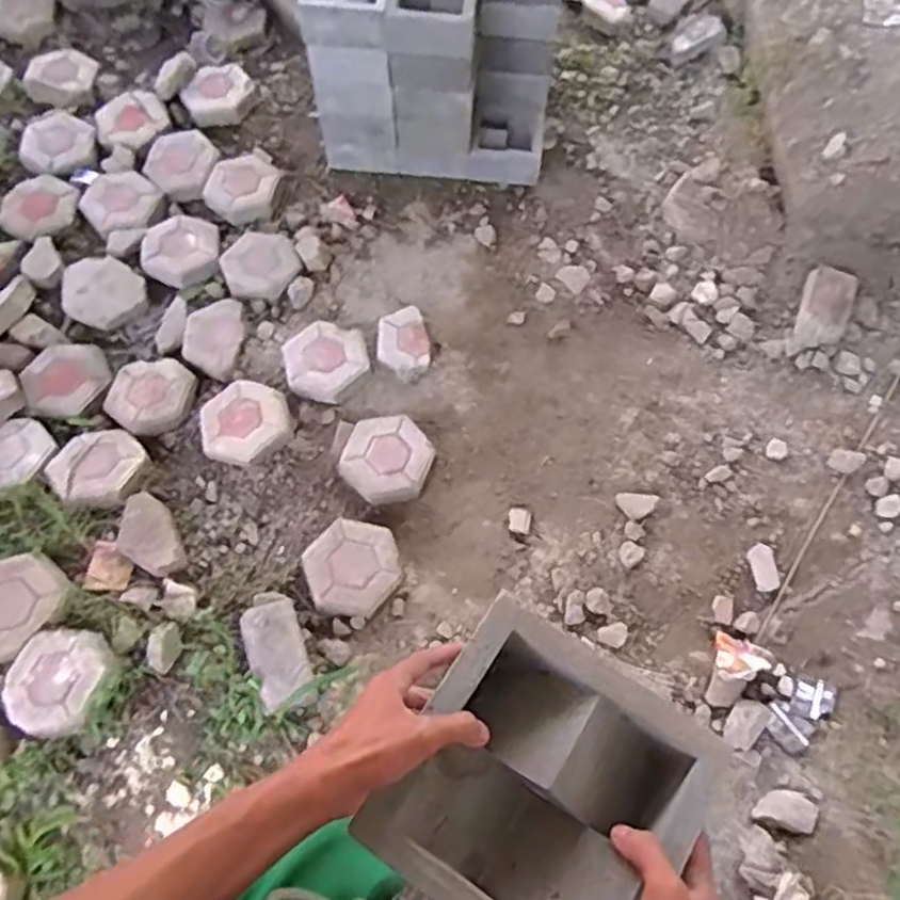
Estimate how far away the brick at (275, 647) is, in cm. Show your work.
Opposite edges: (258, 596), (289, 700)
Real size ≈ 21.7 cm
Apparent size = √((289 - 258)² + (700 - 596)²) = 109 px
Focal length ≈ 730 px
Distance = focal length · real size / apparent size = 730 · 21.7 / 109 = 145.3 cm
